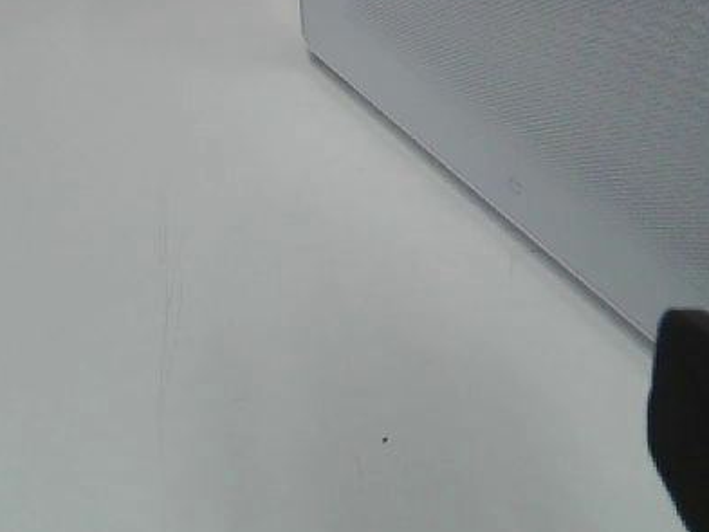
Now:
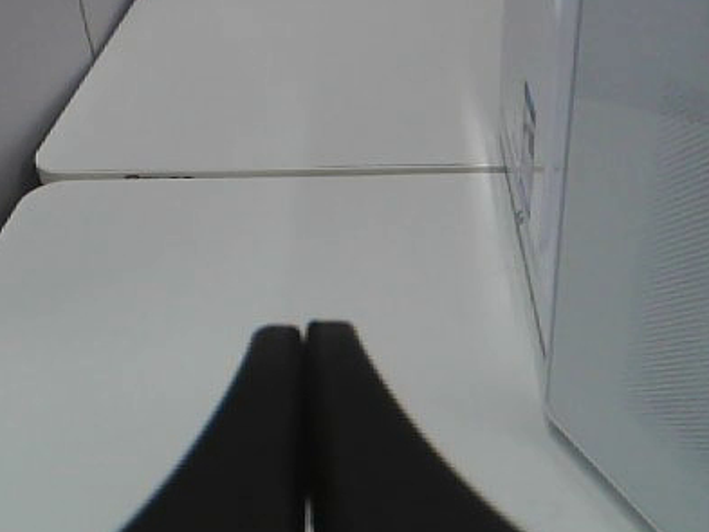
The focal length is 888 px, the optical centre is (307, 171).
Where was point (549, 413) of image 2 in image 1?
[308, 46]
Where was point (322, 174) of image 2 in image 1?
out of view
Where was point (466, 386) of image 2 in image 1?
[248, 39]
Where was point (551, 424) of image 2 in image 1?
[310, 55]
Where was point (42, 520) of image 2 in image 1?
out of view
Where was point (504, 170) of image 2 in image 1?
out of view
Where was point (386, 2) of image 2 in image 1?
out of view
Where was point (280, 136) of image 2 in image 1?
out of view
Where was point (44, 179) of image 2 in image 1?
out of view
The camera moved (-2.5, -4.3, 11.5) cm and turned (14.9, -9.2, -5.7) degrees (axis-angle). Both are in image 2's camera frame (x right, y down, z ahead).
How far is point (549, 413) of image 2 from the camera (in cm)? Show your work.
Same point in image 1: (308, 46)
Lens distortion: small
With the camera's turn undone = (308, 46) rotated by (-14.9, 9.2, 5.7) degrees = (453, 286)
Shift in y = 286 - 413 = -127 px
Pixels from centre = 286 - 171 = 115 px
Depth = (focal length * move down - pixels from centre * move ahead) / shift = (888 * (-4.3) - 115 * 11.5) / (-127) = (-3818.4 - 1322.5) / (-127) = -5140.9 / (-127) = 40.5 cm
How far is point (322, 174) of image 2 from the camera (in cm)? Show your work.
Same point in image 1: out of view, so can't triangulate
Estimated depth: about 62.3 cm
